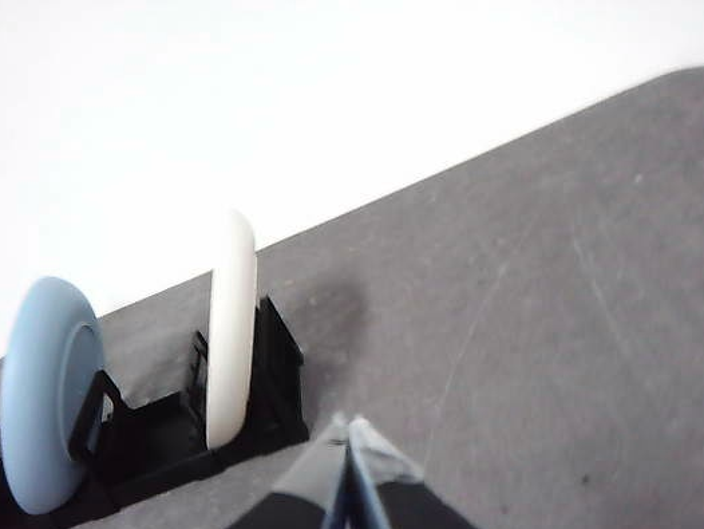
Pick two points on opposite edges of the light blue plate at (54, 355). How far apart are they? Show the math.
Physical size ≈ 18.2 cm
Edge pixels: (27, 511), (68, 283)
Size in pixels = √((68 − 27)² + (511 − 283)²) = 232 px
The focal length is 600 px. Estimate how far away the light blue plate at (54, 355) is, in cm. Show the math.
Distance = focal length × physical size ÷ size in pixels = 600 × 18.2 ÷ 232 = 47.1 cm
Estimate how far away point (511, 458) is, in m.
0.402
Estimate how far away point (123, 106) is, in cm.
74.2
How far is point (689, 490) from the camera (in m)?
0.340
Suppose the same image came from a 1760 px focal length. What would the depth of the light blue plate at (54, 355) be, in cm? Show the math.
Distance = focal length × physical size ÷ size in pixels = 1760 × 18.2 ÷ 232 = 138.1 cm
